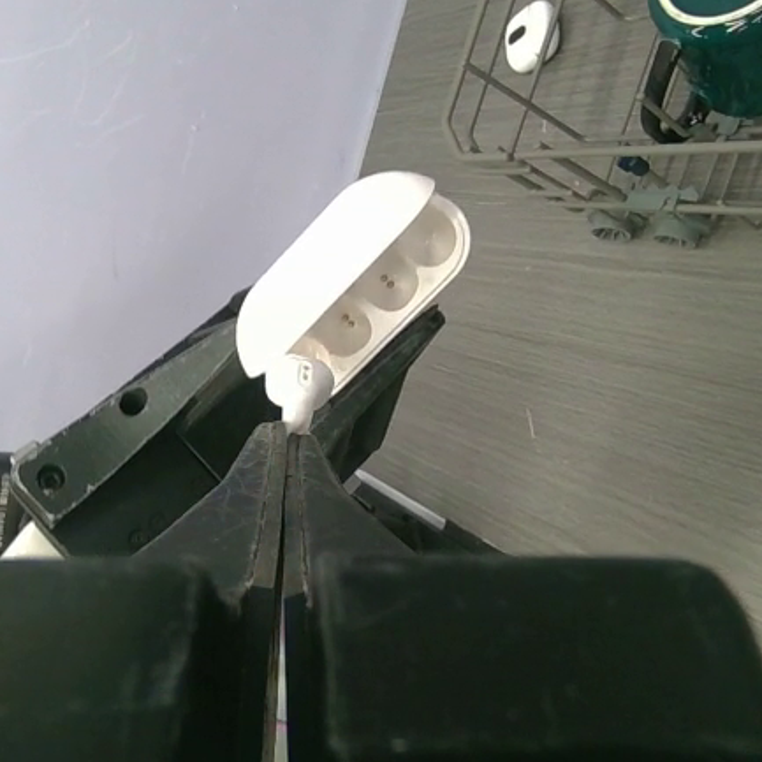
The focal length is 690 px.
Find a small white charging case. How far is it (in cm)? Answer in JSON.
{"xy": [525, 39], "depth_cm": 55.7}
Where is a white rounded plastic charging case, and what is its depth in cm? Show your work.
Pixel: (388, 245)
Edge pixels: (257, 376), (437, 195)
Span in pixels = sqrt((437 - 257)^2 + (376 - 195)^2) = 255 px
Actual span: about 6.3 cm
Distance from the camera = focal length * actual span / span in pixels = 690 * 6.3 / 255 = 17.0 cm
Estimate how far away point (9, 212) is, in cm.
66.3
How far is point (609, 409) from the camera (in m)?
0.468
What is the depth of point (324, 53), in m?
0.785
